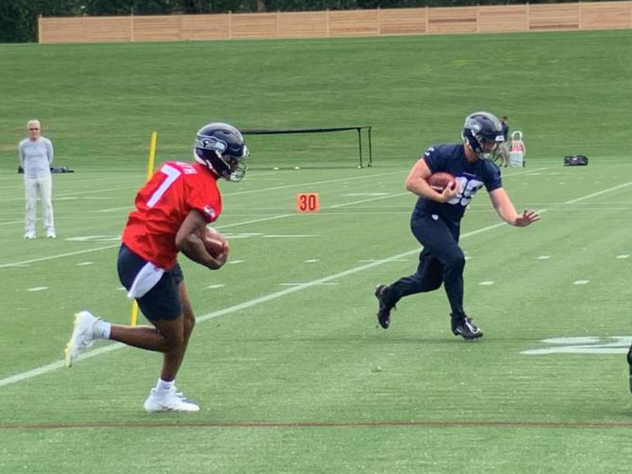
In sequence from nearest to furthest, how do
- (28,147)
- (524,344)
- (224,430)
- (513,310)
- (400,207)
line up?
(224,430) < (524,344) < (513,310) < (28,147) < (400,207)

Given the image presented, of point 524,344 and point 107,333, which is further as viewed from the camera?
point 524,344

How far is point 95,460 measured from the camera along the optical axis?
1485 cm

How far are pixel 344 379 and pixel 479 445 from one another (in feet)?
14.4

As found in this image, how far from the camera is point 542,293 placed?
94.6 ft

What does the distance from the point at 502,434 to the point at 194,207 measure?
7.29 feet

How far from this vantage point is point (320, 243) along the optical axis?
41333mm

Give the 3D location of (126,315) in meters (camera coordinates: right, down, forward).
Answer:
(-1.62, 0.67, 26.71)

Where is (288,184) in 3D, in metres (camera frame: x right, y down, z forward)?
(-0.67, -1.30, 76.97)

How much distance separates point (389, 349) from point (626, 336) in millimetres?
1878

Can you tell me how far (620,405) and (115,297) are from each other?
1260cm

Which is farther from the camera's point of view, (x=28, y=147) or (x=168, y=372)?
(x=28, y=147)

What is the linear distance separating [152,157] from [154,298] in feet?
24.7

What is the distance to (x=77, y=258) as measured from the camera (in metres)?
38.0

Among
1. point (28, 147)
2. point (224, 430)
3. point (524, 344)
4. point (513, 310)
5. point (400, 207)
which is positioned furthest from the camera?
point (400, 207)

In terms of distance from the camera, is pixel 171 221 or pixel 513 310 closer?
pixel 171 221

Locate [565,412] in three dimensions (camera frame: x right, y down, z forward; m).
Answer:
(1.35, 0.95, 16.94)

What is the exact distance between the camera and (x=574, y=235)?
41806 millimetres

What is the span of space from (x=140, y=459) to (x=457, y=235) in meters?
10.2

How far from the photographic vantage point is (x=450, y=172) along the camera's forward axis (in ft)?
78.7

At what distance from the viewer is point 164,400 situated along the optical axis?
685 inches

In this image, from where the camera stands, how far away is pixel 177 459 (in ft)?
48.8

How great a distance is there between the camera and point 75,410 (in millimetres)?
17632
